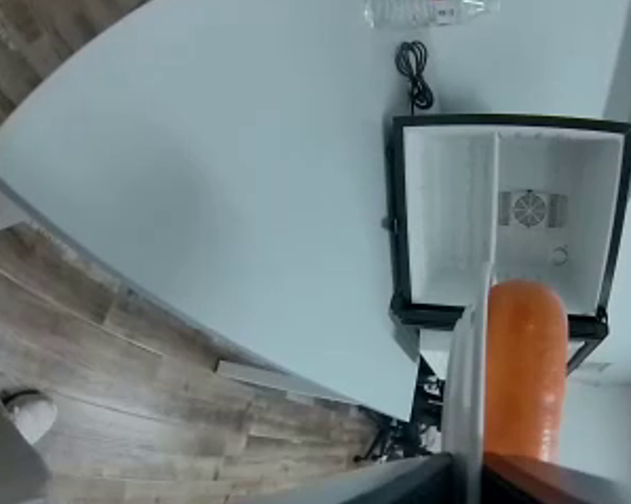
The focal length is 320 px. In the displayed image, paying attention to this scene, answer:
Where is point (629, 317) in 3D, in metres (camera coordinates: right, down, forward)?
(1.926, 0.378, 1.304)

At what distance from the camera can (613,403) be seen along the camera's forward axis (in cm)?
208.1

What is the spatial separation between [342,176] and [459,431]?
463mm

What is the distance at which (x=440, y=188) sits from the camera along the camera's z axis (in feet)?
2.592

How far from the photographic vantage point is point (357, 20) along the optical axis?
51.2cm

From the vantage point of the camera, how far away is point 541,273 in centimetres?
67.5

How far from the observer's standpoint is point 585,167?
0.555 meters

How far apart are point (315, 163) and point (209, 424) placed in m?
1.096

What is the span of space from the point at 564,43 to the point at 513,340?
1049 millimetres

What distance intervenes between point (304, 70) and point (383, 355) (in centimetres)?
55.0

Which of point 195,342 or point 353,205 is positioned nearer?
point 353,205

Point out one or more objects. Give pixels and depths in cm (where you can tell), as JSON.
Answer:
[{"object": "plate", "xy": [465, 370]}, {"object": "carrot", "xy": [522, 370], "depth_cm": 9.7}]

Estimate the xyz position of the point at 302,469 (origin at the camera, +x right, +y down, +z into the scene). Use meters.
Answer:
(-0.153, 1.154, 1.582)

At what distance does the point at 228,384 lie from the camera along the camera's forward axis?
124.4 cm

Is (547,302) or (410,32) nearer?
(547,302)

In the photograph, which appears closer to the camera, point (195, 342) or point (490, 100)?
point (490, 100)

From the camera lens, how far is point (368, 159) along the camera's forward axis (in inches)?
23.23

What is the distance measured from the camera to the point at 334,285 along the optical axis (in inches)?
19.74
